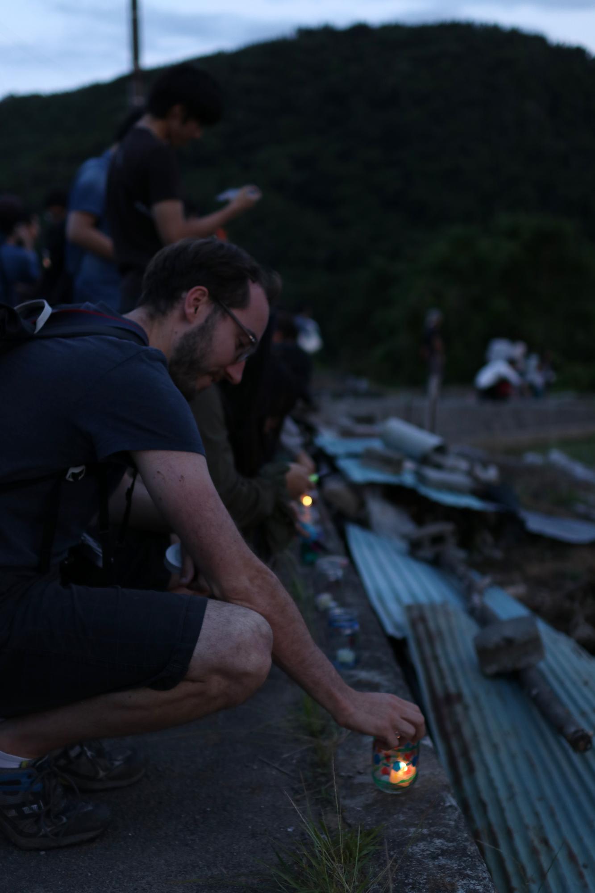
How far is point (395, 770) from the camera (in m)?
2.20
